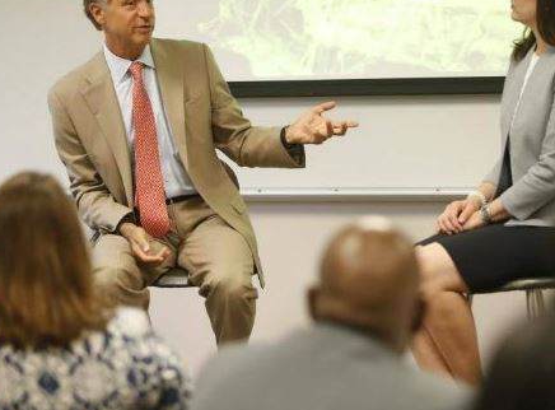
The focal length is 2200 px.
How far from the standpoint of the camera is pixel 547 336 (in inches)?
84.5

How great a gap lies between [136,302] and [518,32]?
87.6 inches

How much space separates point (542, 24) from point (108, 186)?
1411mm

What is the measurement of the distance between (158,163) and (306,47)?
1.76 metres

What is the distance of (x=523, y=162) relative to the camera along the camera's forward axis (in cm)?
625

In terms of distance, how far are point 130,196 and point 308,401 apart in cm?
382

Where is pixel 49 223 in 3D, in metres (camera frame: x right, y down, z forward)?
(-0.38, 0.03, 3.66)

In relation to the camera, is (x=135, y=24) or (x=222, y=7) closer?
(x=135, y=24)

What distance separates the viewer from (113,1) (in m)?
6.60

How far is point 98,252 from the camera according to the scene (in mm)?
6371

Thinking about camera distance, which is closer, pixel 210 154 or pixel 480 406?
pixel 480 406

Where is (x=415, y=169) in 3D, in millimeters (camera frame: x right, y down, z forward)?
(512, -130, 8157)

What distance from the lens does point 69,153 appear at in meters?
6.72

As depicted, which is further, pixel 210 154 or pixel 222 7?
pixel 222 7

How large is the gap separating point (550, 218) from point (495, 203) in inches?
7.2

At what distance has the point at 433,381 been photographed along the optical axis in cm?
286

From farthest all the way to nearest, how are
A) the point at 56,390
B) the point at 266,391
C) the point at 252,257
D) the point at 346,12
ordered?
the point at 346,12
the point at 252,257
the point at 56,390
the point at 266,391

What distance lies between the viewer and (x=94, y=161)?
21.8 feet

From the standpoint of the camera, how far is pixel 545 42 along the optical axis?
6.22 m

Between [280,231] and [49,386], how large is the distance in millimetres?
4880

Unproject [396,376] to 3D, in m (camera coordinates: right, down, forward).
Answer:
(0.15, 0.22, 2.82)

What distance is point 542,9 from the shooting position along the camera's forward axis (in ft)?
20.2

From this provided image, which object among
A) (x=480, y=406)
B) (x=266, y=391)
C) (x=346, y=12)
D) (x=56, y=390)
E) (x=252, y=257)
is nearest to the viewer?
(x=480, y=406)
